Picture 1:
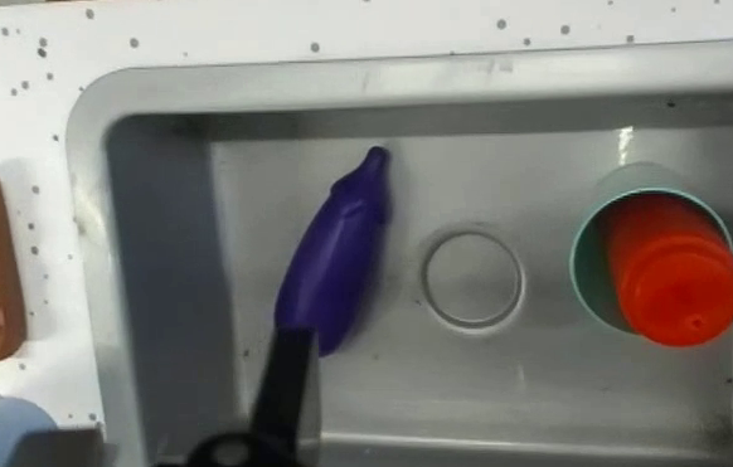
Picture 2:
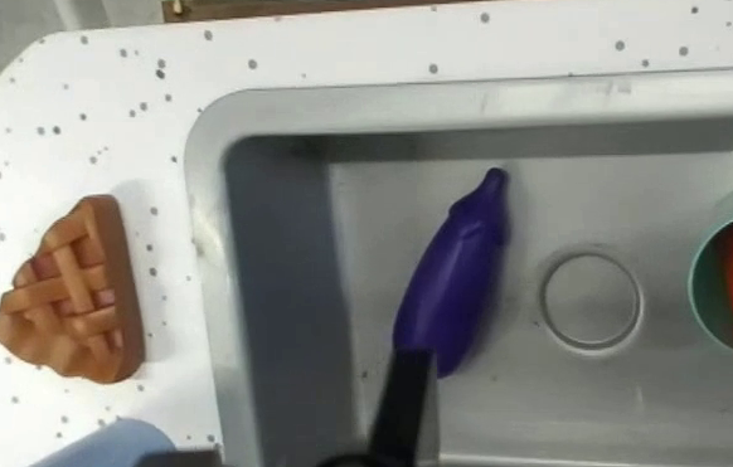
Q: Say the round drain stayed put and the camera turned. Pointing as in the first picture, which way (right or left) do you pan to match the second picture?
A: left
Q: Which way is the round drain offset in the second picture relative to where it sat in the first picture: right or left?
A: right
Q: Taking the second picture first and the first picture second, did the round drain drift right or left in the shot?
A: left
